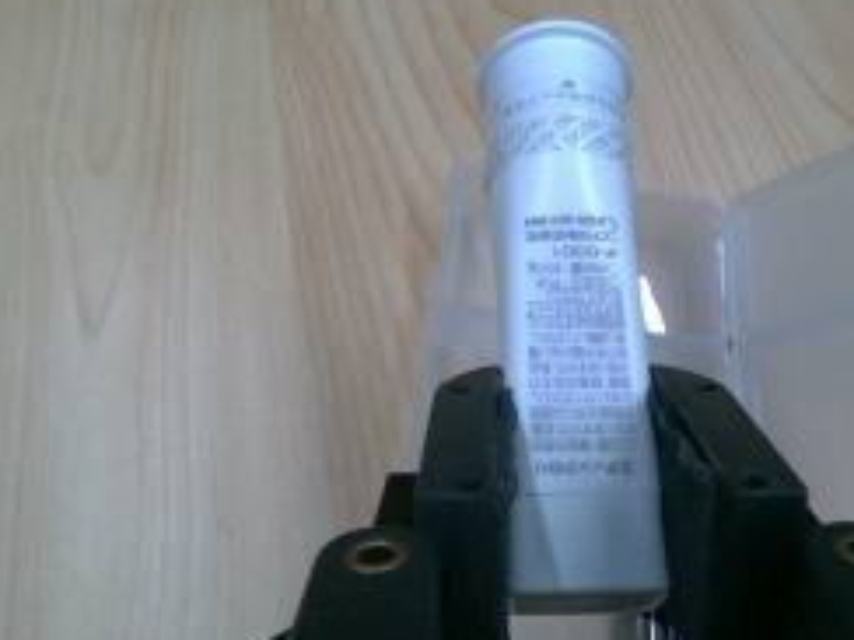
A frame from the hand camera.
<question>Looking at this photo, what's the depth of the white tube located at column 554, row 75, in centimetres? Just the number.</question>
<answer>9.5</answer>
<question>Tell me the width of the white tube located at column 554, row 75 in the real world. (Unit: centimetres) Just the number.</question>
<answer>1.7</answer>
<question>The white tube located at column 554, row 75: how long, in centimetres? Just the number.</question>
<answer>7.3</answer>
